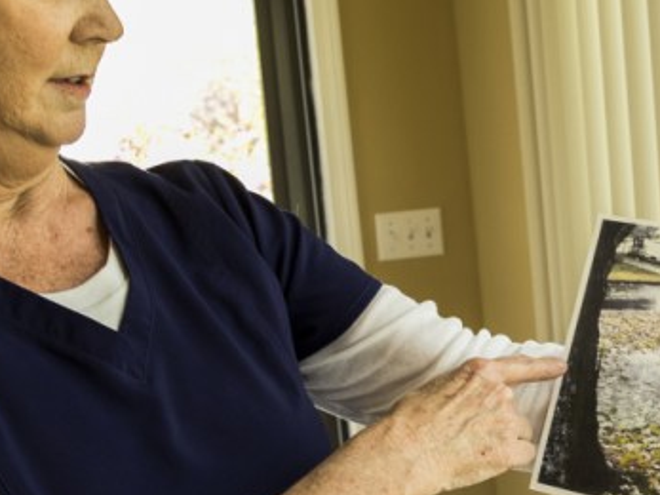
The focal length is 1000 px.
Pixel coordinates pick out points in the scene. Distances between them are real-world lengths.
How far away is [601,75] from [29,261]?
1.23m

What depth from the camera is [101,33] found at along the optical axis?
88 cm

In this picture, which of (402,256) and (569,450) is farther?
(402,256)

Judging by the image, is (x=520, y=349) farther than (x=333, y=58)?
No

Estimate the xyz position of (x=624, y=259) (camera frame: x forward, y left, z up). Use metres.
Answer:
(0.98, -0.29, -0.01)

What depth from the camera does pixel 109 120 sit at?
253cm

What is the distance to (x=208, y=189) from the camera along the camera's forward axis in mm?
1034

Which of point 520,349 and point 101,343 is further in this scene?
point 520,349

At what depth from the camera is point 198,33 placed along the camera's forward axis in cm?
255

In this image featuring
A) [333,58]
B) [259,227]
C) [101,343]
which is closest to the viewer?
[101,343]

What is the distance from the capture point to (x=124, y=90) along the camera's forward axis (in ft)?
8.29

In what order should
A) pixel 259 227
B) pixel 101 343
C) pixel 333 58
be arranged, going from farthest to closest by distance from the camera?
pixel 333 58, pixel 259 227, pixel 101 343

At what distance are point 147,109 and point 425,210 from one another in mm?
756

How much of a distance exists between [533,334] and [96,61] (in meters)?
1.60

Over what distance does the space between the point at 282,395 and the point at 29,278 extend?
25 centimetres

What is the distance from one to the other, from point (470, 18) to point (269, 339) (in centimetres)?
169

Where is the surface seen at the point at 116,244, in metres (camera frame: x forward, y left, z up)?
(0.93, 0.20, 0.00)

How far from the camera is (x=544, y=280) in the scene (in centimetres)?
213

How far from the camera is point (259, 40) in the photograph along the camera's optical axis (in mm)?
2573

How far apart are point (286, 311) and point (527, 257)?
141cm

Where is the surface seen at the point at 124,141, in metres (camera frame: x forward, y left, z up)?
(2.55, 0.52, 0.27)

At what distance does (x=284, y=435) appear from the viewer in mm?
897

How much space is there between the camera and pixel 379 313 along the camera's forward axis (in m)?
1.07
